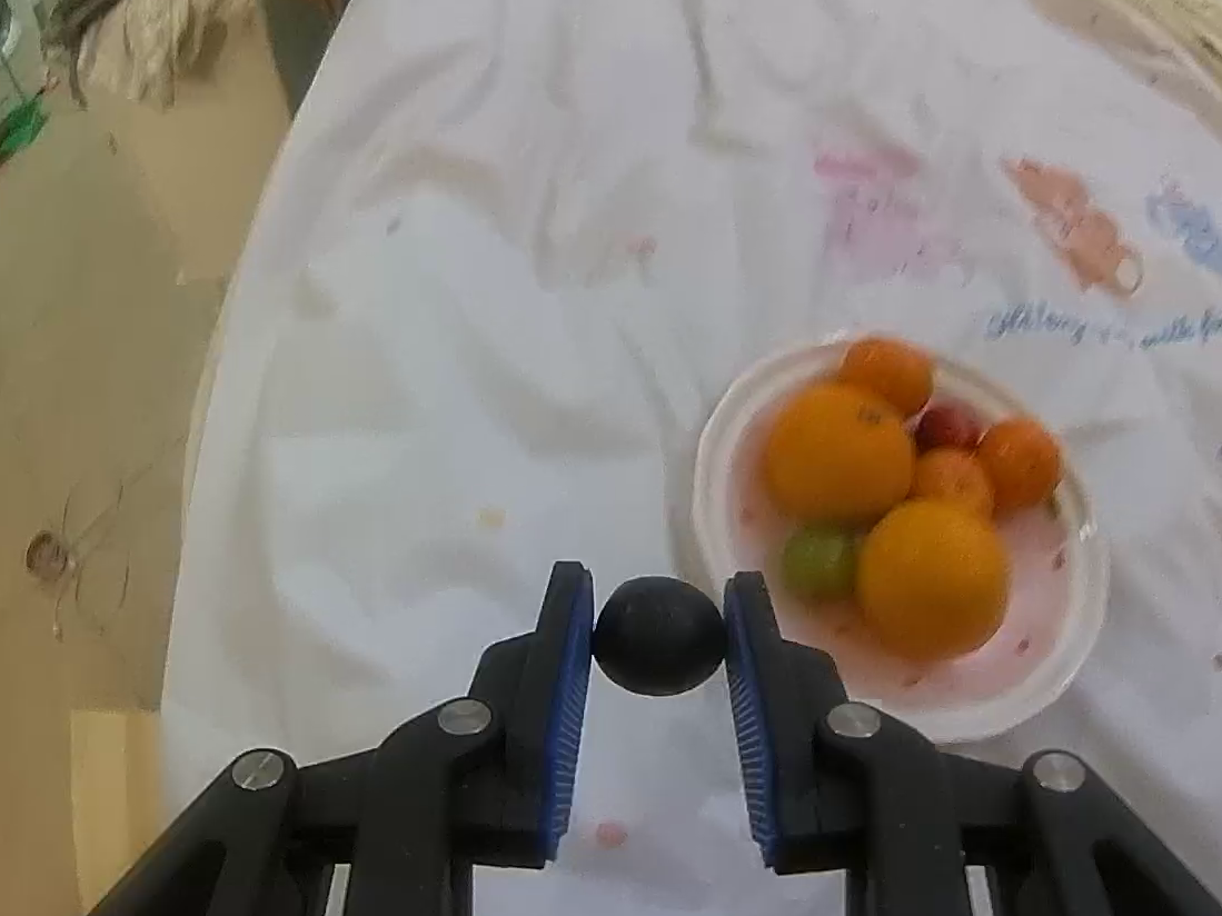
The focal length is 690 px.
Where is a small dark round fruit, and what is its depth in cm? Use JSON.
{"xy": [659, 634], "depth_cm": 11.4}
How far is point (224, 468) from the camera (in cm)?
28.3
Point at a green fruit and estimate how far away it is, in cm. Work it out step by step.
Location: (820, 554)
Endpoints: (818, 526), (818, 600)
Size in pixels = 600 - 526 = 74 px
Real size ≈ 3.0 cm
Depth = focal length * real size / size in pixels = 690 * 3.0 / 74 = 28.0 cm
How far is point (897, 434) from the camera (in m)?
0.264
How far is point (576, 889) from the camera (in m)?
0.184
